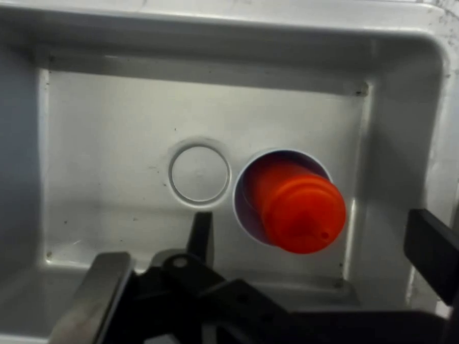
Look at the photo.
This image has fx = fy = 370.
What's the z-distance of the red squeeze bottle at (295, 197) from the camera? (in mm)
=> 149
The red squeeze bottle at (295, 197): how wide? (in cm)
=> 3.3
